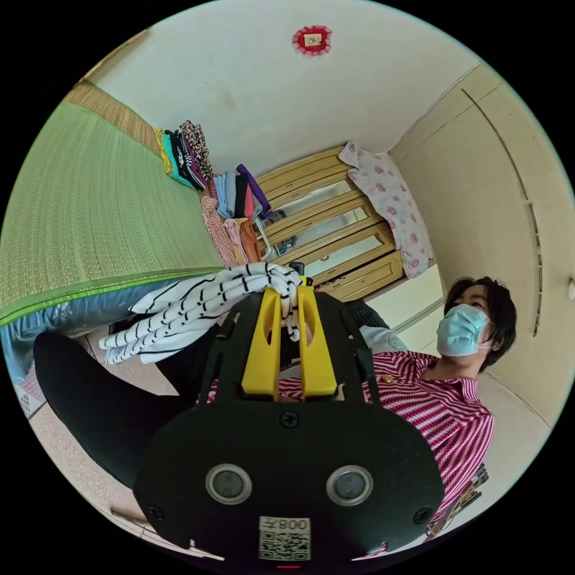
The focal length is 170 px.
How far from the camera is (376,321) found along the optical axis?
955 mm

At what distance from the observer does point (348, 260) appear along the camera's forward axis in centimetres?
171.1

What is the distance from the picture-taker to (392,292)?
1.761m

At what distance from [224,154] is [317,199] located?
3.516ft

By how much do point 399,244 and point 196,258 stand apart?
75.20 inches

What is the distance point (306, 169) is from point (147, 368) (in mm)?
2192

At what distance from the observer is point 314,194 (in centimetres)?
169.3

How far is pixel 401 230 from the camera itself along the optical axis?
1.537 m

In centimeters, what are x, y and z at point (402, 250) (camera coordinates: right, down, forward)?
(127.9, -47.4, 163.0)

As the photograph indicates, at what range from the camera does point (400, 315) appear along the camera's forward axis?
1.824 meters

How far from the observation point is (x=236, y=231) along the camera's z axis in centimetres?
134.9

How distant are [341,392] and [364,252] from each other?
6.273 feet

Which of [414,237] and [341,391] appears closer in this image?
[341,391]

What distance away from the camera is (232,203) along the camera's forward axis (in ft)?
4.100

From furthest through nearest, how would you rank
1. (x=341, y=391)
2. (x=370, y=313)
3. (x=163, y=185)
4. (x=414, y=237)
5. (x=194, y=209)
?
1. (x=414, y=237)
2. (x=370, y=313)
3. (x=194, y=209)
4. (x=163, y=185)
5. (x=341, y=391)

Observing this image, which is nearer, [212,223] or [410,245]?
[212,223]

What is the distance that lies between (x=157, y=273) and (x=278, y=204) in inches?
61.27

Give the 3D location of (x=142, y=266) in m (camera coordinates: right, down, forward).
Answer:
(-0.416, -0.072, 0.361)

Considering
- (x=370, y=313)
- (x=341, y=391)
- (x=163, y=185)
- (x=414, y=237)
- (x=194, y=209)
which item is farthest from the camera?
(x=414, y=237)

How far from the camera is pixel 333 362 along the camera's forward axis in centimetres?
7.1

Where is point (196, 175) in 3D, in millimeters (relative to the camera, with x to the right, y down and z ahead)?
(-522, -654, 718)

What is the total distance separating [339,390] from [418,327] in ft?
8.349

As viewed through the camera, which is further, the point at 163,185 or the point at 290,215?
the point at 290,215
